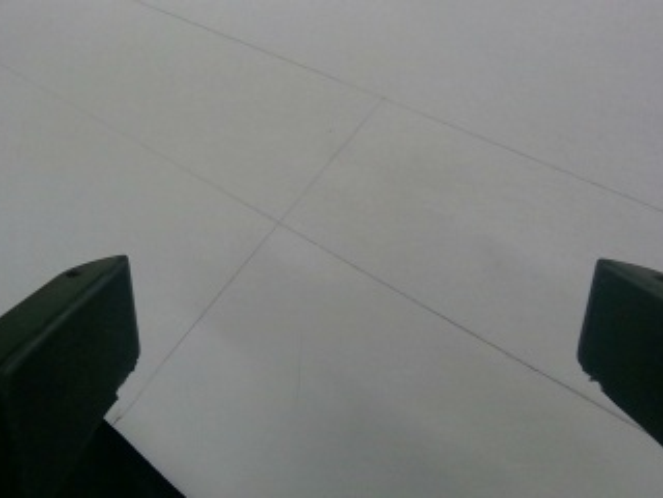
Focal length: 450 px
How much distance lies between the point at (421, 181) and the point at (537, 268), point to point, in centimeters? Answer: 6.4
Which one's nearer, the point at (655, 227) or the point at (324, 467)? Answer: point at (324, 467)
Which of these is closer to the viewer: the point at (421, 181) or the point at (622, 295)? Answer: point at (622, 295)
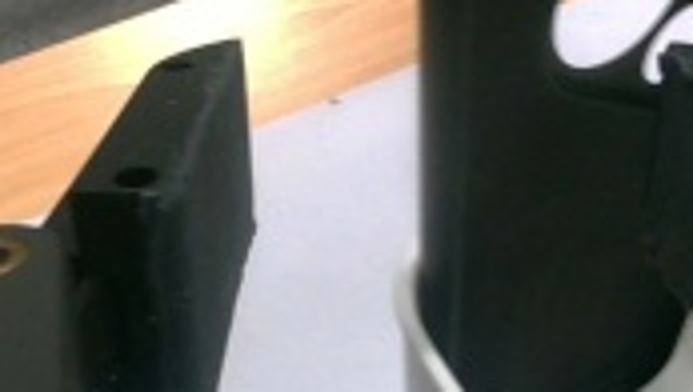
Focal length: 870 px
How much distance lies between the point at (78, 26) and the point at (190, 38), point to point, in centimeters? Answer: 104.7
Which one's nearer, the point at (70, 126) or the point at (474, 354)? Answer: point at (474, 354)
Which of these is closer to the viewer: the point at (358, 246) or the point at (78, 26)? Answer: point at (358, 246)
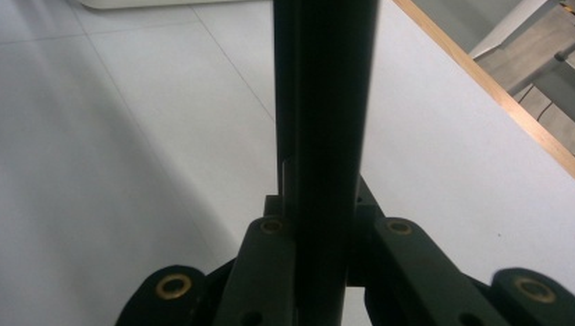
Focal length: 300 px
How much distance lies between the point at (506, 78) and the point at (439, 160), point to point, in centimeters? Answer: 212.8
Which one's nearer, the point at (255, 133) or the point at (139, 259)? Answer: point at (139, 259)
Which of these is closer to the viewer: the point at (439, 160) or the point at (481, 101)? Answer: point at (439, 160)
